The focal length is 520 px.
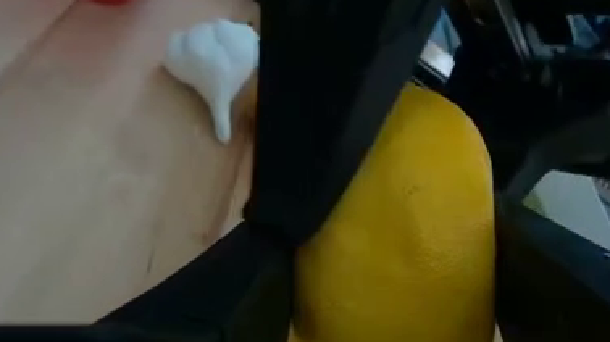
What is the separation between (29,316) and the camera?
222 mm

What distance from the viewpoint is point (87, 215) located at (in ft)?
0.853

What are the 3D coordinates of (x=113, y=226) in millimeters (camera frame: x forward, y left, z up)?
(265, 92, -26)

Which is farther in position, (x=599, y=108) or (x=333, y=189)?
(x=599, y=108)

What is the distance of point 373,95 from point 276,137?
18mm

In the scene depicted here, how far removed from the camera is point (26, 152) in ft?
0.853

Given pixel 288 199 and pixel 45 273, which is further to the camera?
pixel 45 273

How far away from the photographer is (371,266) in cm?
8.9

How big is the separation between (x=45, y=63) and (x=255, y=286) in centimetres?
27.0

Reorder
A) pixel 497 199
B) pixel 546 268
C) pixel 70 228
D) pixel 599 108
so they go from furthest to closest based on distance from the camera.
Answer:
1. pixel 70 228
2. pixel 599 108
3. pixel 497 199
4. pixel 546 268

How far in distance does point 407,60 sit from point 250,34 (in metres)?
0.259

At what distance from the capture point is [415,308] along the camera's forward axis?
3.44 inches

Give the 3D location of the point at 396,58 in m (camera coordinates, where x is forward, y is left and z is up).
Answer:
(0.086, -0.015, 0.019)

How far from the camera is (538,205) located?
475mm

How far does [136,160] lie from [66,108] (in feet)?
0.148

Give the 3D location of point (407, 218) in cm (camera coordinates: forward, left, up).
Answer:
(8.9, -1.7, -0.8)

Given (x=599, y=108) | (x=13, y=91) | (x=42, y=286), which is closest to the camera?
(x=599, y=108)

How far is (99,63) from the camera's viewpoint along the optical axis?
31.7 centimetres

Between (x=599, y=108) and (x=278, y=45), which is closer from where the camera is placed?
(x=278, y=45)

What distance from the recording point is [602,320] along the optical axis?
0.203 feet

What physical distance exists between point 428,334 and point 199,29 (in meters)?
0.268

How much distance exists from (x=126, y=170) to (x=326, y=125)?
0.225 m

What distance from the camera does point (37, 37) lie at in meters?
0.302
